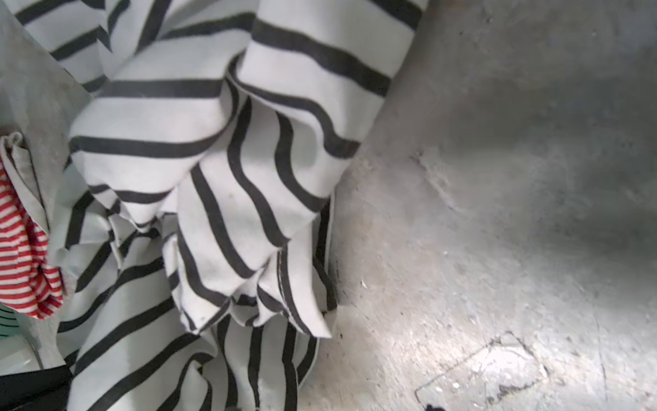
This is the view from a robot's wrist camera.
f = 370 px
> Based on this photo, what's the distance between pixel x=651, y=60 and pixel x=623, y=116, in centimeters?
1.3 centimeters.
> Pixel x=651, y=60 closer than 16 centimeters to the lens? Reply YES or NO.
YES.
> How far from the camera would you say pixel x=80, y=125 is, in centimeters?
11.9 centimeters.
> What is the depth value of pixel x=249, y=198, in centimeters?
11.6 centimeters.
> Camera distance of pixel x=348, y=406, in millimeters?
183 millimeters.
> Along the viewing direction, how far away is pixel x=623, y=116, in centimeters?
9.9 centimeters.
